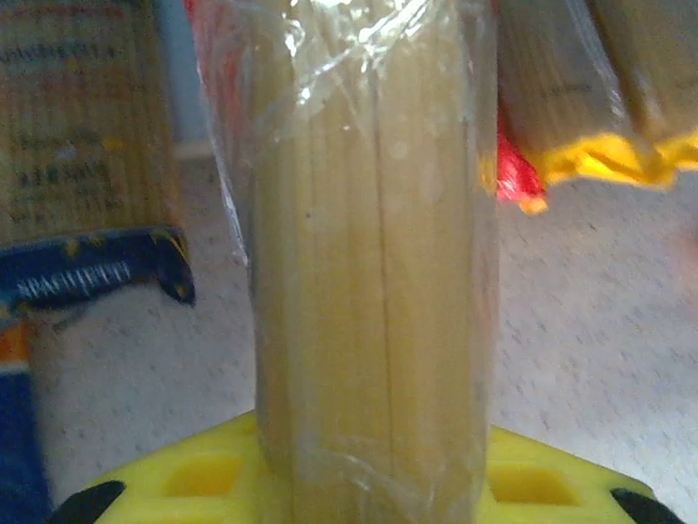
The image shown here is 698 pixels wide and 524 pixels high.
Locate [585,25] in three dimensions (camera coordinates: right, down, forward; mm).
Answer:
(130, -130, 257)

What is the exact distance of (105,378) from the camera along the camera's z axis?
0.253 meters

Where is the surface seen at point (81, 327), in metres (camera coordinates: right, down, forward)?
(-0.143, 0.035, 0.258)

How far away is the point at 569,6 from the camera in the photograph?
10.16 inches

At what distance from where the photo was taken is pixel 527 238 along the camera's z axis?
0.322 m

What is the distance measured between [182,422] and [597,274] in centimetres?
27.9

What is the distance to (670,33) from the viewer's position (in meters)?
0.265

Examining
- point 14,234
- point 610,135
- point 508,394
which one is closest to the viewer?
point 14,234

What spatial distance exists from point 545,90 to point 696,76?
0.094 meters

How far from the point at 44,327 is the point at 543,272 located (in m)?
0.299

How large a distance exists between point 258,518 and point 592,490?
0.140 ft

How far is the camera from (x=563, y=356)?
0.992ft

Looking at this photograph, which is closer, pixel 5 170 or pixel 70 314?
pixel 5 170

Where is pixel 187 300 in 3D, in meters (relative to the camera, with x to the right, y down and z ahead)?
(-0.065, 0.016, 0.194)

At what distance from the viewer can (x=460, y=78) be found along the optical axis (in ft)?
0.203

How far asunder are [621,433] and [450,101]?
310mm

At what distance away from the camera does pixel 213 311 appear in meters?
0.272

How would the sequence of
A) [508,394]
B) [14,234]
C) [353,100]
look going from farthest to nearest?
1. [508,394]
2. [14,234]
3. [353,100]

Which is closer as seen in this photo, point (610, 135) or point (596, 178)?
point (610, 135)

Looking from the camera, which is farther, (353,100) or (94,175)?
(94,175)

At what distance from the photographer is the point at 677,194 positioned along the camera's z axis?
0.356 m

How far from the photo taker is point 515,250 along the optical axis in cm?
31.7

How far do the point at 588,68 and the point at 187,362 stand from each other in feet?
0.864
